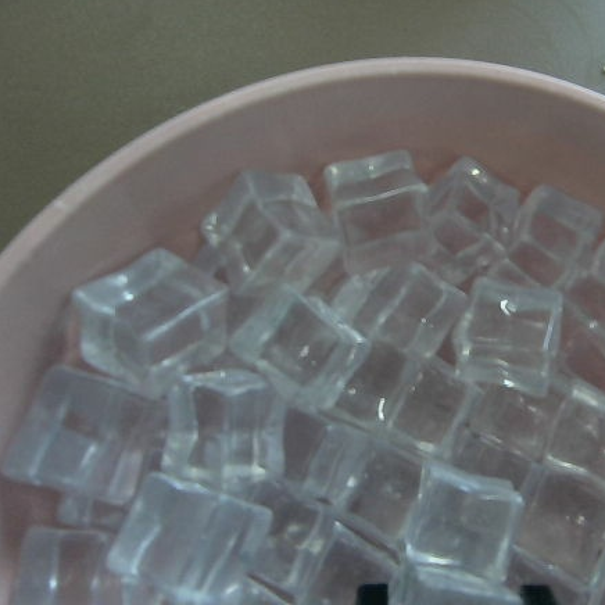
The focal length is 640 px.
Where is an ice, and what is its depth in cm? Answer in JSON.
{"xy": [153, 317], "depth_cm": 13.3}
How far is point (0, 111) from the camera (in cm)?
20.3
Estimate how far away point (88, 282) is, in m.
0.13
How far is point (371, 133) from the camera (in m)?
0.15
